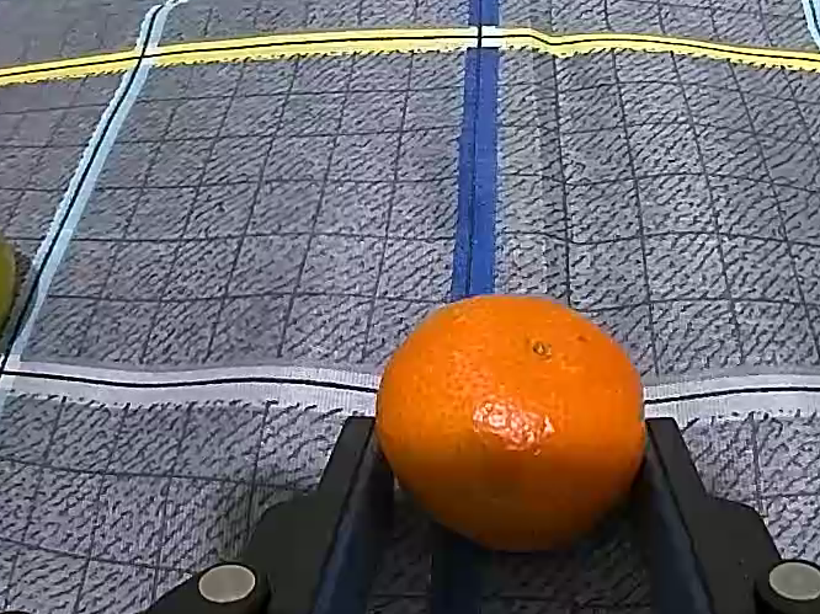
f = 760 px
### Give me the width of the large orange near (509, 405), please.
about 3.8cm

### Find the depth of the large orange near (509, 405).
about 10.0cm

